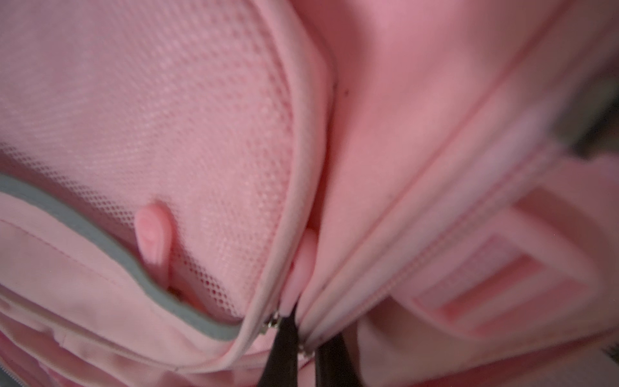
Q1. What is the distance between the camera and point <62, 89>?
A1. ~6.3 cm

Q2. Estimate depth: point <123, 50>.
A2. ~5.5 cm

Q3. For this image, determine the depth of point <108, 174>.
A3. ~7.1 cm

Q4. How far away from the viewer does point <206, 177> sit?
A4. ~6.1 cm

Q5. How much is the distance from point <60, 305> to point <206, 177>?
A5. ~12.2 cm

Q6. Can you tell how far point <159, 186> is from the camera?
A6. ~6.9 cm

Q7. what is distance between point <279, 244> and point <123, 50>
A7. ~6.2 cm

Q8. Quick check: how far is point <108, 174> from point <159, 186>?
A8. ~1.9 cm

